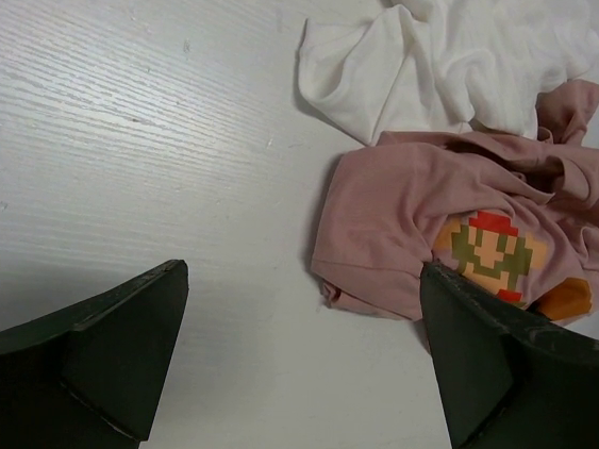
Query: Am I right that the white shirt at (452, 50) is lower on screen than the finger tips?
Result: no
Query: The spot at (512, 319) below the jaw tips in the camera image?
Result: yes
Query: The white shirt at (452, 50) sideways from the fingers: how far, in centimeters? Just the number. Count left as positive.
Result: -10.6
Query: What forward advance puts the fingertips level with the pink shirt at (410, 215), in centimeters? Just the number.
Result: 11.5
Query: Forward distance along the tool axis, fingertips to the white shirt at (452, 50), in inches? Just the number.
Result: 8.5
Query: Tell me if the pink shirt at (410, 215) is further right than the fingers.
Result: yes
